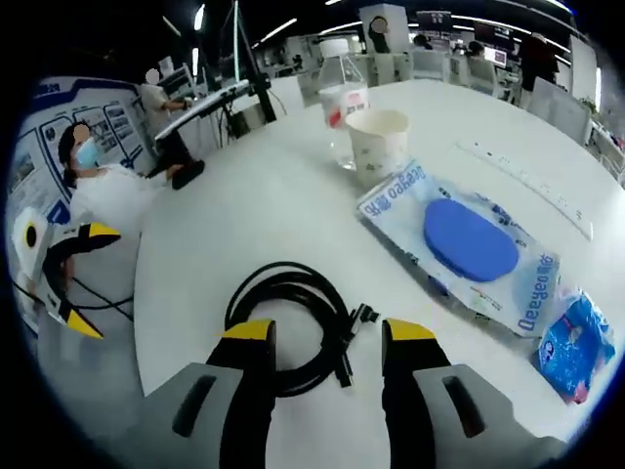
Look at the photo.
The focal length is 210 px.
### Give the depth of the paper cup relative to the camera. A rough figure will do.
It's roughly 0.18 meters from the lens.

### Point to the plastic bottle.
<339, 103>

